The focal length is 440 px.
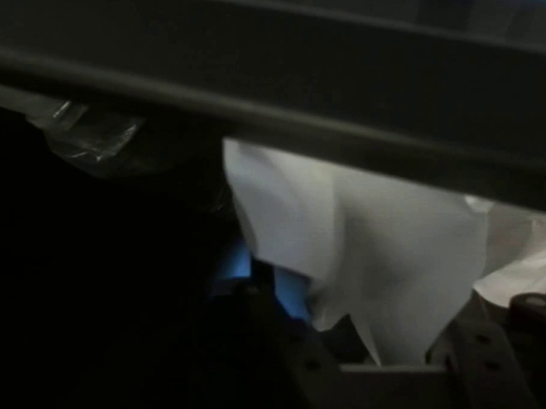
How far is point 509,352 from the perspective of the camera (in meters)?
0.094

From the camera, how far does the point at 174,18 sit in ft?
0.239

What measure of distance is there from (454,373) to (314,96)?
6.6 cm

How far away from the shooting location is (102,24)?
74mm

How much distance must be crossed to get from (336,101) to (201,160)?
0.349 meters

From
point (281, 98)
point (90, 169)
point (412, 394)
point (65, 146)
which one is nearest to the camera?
point (281, 98)

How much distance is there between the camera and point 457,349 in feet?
0.315

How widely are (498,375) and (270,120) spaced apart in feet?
0.217

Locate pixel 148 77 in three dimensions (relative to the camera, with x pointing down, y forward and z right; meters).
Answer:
(-0.021, 0.070, -0.020)

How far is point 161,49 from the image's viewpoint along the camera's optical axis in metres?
0.071

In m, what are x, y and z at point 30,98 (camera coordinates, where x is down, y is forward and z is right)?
(-0.050, 0.203, -0.115)

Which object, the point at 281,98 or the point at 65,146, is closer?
the point at 281,98

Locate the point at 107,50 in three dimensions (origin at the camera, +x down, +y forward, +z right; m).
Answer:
(-0.026, 0.072, -0.028)

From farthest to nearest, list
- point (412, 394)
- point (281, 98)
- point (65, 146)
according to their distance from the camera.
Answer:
point (65, 146), point (412, 394), point (281, 98)

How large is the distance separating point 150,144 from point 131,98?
233 mm

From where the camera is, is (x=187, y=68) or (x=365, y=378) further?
(x=365, y=378)

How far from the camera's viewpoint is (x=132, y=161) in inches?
11.66

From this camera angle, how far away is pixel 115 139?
0.866ft

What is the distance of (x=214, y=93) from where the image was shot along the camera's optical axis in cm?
6.8

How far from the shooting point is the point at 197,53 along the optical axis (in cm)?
7.0
